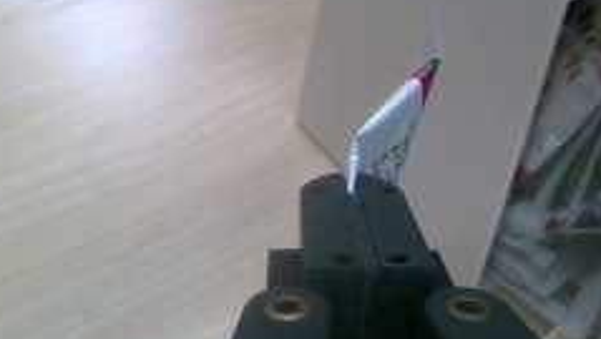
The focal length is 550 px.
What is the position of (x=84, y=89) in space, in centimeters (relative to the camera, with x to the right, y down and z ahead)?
(-10.8, -4.0, 27.2)

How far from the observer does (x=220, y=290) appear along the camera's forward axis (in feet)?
0.704

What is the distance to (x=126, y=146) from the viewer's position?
25.4cm

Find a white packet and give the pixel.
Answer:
[391, 124]

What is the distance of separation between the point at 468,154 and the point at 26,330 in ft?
0.559

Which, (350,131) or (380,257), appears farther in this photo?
(350,131)

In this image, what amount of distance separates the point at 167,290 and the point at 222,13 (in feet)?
0.617

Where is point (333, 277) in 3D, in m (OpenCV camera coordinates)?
(0.005, 0.016, 0.080)

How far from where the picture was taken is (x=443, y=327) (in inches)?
2.66

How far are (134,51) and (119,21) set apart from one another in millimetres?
28

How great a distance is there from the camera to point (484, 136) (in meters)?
0.188

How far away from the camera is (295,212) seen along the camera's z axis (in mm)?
246

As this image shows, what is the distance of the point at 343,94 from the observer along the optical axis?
9.53 inches

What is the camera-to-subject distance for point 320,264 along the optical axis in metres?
0.080

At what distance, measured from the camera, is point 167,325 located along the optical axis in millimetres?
202

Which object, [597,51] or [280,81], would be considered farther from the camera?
[280,81]

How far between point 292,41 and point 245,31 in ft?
0.095

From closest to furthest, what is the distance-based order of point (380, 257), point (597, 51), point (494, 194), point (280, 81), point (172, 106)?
point (380, 257), point (597, 51), point (494, 194), point (172, 106), point (280, 81)
